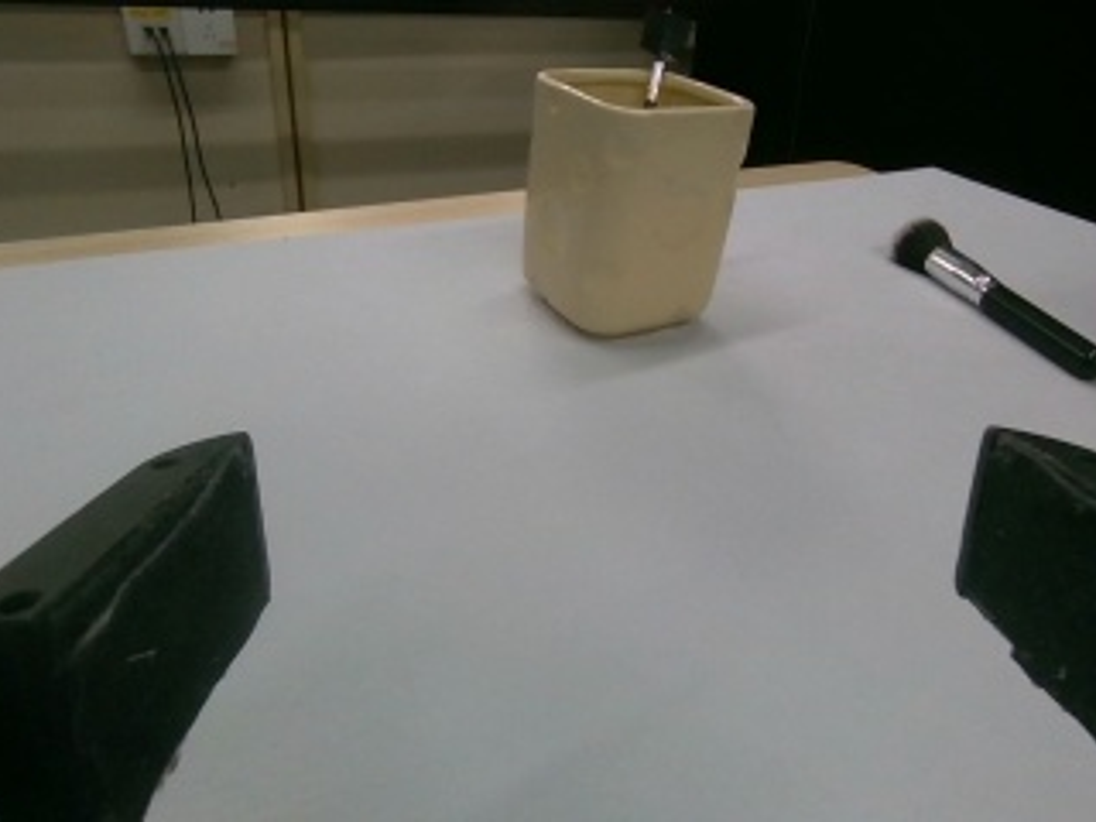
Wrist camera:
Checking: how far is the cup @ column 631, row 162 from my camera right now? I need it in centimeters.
The cup @ column 631, row 162 sits about 30.9cm away.
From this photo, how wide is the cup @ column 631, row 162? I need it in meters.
0.096m, roughly.
